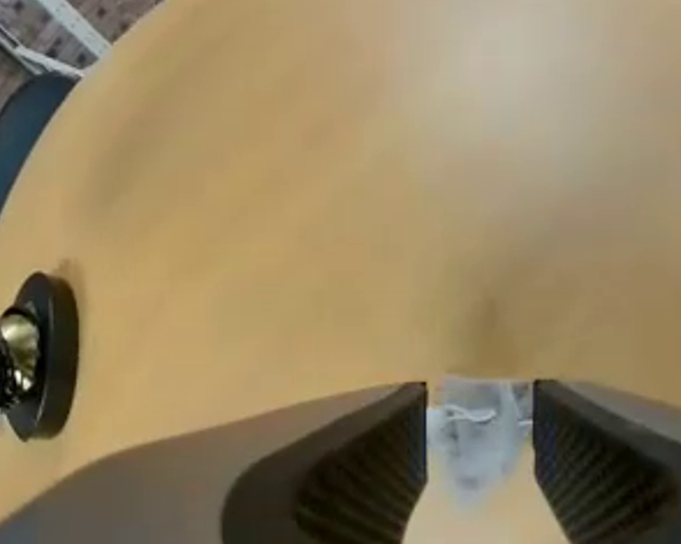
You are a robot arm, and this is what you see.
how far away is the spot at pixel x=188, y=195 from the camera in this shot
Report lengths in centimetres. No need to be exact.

Estimated at 23 cm.

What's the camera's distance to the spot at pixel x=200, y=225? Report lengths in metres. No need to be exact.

It's 0.22 m away.

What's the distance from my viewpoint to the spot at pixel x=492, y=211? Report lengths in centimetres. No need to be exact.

Looks like 13 cm.

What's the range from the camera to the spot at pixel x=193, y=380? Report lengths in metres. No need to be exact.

It's roughly 0.19 m from the lens.

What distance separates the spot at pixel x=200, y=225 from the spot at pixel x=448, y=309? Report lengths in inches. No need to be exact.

6 in

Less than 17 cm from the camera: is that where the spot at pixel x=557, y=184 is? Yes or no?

Yes.

